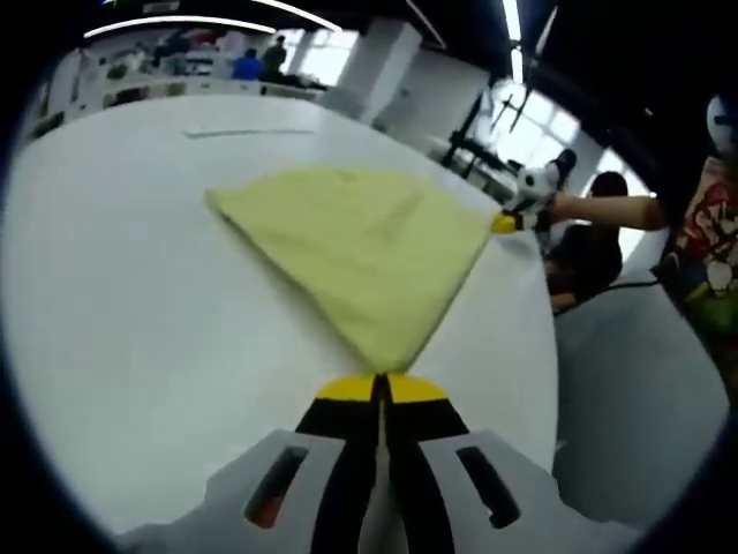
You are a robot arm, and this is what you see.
The distance from the camera to the pale yellow garment at (359, 248) is 187 millimeters.
From where the picture was taken, the spot at (548, 117) is about 2930 millimeters away.
The actual distance between the spot at (529, 388) and the pale yellow garment at (359, 248) is close to 183 millimeters.
Between the spot at (548, 268) and the spot at (529, 388), the one that lies farther from the camera is the spot at (548, 268).
